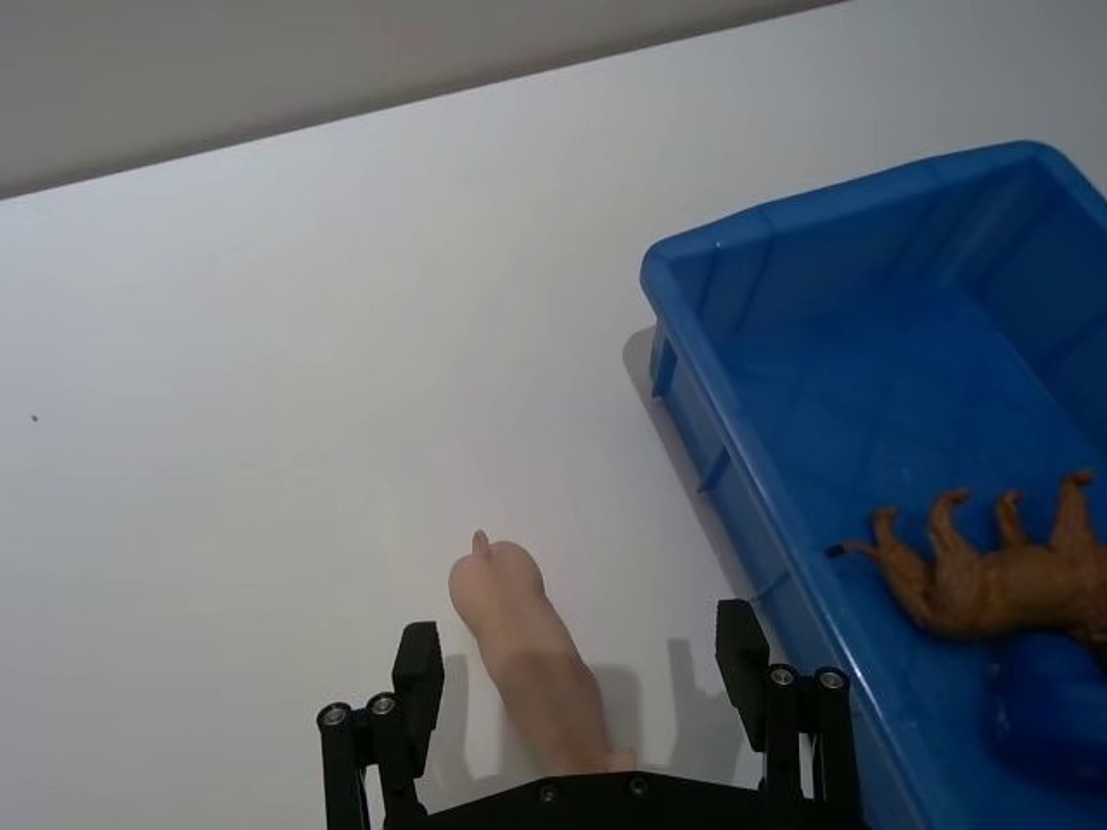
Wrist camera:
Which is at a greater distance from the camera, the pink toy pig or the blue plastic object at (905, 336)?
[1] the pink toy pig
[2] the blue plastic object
2
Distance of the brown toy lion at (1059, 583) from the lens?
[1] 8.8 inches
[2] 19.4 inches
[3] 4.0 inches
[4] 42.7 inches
1
